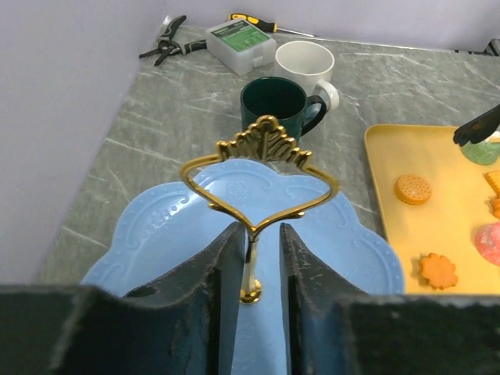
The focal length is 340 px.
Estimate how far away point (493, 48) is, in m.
0.728
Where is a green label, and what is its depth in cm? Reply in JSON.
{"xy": [239, 34], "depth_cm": 60.6}
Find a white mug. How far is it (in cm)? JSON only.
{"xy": [303, 58], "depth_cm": 53.0}
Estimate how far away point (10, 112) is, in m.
0.332
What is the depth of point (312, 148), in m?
0.510
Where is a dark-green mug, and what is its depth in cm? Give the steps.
Location: (273, 97)
Opposite edges: (240, 99), (323, 115)
Apparent size = sqrt((323 - 240)^2 + (115 - 99)^2) = 85 px
Real size ≈ 12.3 cm
Depth = focal length * real size / apparent size = 340 * 12.3 / 85 = 49.2 cm
